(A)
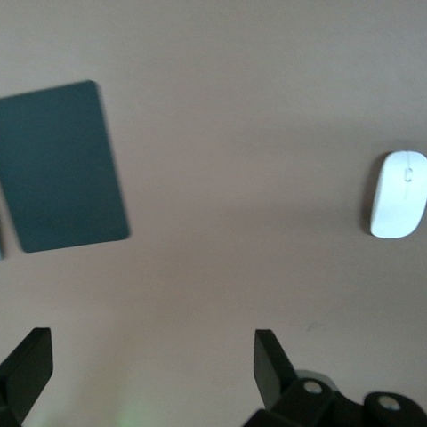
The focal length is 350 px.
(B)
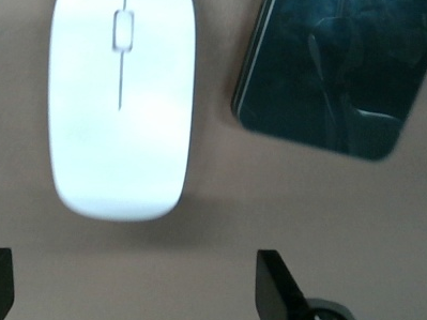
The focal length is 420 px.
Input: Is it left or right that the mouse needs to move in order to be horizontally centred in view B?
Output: Right.
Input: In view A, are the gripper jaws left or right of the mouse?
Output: Left.
